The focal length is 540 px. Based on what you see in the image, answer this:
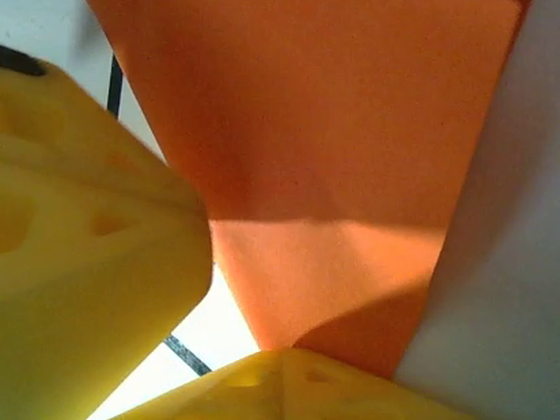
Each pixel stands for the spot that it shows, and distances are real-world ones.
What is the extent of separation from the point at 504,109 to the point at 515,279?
0.021 m

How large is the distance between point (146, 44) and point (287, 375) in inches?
2.27

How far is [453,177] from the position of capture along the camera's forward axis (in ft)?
0.215

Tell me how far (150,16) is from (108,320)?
49 mm

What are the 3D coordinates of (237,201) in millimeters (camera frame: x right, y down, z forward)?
(-7, -1, 87)

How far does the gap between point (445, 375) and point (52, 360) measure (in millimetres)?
52

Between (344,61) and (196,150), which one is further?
(196,150)

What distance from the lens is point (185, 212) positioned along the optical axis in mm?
72

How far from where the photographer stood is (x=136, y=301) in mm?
68

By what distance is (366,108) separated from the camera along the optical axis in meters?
0.068

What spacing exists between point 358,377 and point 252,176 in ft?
0.110

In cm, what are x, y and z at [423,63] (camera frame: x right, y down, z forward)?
(1.7, -1.7, 6.2)

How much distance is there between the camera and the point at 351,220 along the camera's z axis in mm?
75

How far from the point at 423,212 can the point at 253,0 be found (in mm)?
36

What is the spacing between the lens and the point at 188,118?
8.7 cm

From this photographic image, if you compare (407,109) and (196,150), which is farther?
(196,150)

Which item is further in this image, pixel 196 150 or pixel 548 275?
pixel 196 150

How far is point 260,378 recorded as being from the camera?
0.264ft

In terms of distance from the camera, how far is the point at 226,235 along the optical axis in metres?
0.092

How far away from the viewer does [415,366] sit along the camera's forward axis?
80 mm

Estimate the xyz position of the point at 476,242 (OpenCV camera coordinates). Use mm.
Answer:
(25, 4, 69)
